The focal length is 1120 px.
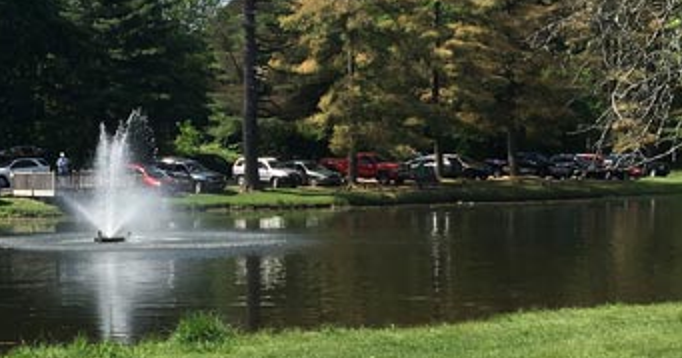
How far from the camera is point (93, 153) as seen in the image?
203ft

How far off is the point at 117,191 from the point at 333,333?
33719mm

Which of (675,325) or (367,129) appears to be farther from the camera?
(367,129)

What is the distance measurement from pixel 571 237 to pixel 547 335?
2179cm

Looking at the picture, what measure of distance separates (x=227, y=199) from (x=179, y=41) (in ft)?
51.9

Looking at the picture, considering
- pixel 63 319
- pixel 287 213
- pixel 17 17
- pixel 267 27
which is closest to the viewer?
pixel 63 319

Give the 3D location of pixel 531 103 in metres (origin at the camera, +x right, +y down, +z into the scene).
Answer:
(10.75, -4.39, 66.05)

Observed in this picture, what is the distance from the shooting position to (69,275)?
2471 cm

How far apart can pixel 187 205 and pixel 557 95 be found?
88.3ft

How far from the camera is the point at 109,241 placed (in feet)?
106

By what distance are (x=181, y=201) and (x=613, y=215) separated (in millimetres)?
18201

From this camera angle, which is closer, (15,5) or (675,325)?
(675,325)

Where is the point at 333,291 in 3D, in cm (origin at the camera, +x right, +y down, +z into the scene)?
(-18, 219, 2243)

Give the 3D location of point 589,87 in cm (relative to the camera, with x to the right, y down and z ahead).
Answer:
(206, -78, 973)

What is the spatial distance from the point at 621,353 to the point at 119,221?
29.3m

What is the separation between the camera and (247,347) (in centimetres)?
1455

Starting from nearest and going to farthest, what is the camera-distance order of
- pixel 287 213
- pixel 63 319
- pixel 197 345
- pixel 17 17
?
pixel 197 345 → pixel 63 319 → pixel 287 213 → pixel 17 17

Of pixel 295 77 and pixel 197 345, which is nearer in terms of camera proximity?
pixel 197 345

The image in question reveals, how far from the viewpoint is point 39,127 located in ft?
202

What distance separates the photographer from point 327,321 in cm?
1862

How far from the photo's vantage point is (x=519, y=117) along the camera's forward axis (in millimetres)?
66459

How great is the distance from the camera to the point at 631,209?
170 feet

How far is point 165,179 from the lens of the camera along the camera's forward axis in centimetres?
5271
